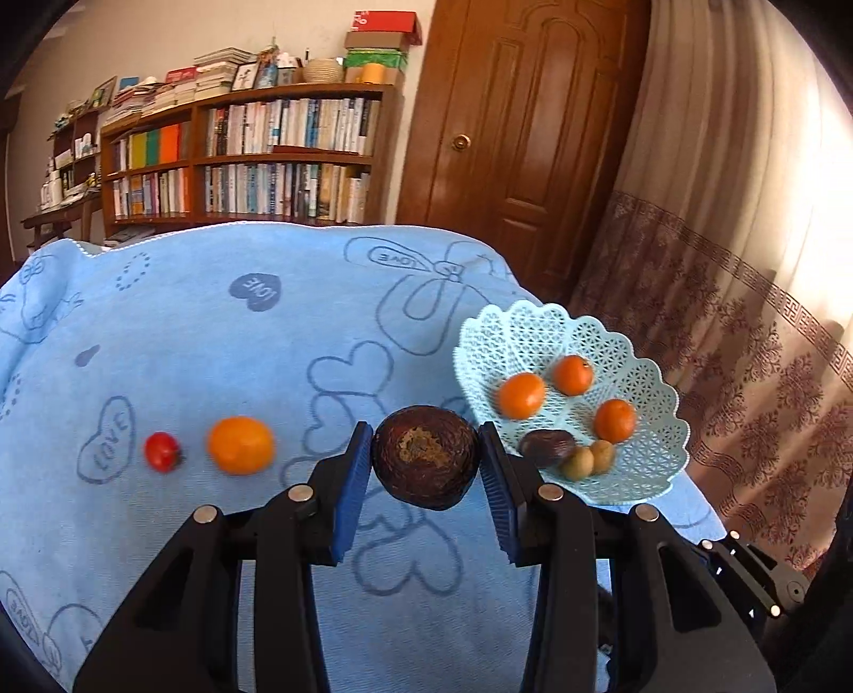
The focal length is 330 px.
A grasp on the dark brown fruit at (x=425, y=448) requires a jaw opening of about 3.8 cm.
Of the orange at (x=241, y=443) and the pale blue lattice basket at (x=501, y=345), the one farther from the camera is the pale blue lattice basket.
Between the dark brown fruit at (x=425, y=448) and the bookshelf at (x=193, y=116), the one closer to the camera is the dark brown fruit.
